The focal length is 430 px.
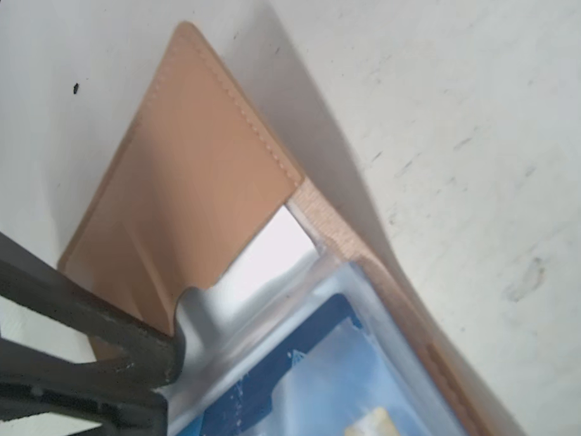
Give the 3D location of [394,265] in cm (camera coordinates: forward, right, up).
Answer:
(10.0, 2.2, -1.0)

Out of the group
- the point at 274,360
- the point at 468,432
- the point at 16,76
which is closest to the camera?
the point at 468,432

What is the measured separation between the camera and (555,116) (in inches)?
3.63

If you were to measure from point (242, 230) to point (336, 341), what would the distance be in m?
0.04

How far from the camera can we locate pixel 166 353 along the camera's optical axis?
0.12 metres

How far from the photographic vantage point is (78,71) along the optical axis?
0.21 meters

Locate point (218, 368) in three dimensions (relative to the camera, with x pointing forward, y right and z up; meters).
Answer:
(0.114, -0.020, -0.039)

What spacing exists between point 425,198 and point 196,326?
6.9cm

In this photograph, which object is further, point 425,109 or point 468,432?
point 425,109

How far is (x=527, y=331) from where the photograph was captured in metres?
0.09

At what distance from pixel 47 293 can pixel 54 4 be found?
205mm

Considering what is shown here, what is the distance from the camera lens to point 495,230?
9.2 centimetres

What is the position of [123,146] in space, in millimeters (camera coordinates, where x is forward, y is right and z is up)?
(151, -61, 24)

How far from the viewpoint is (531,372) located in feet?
0.28

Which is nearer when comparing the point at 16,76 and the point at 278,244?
the point at 278,244

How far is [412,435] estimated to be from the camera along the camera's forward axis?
0.08 meters

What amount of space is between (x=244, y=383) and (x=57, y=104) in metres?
0.19

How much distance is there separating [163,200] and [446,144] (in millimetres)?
81

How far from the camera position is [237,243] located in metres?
0.12

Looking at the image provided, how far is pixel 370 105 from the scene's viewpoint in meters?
0.11

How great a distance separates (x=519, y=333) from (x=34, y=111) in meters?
0.26

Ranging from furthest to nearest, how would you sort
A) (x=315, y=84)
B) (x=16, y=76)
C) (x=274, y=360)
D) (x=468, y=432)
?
(x=16, y=76) → (x=315, y=84) → (x=274, y=360) → (x=468, y=432)

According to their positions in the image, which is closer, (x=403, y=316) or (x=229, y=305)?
(x=403, y=316)
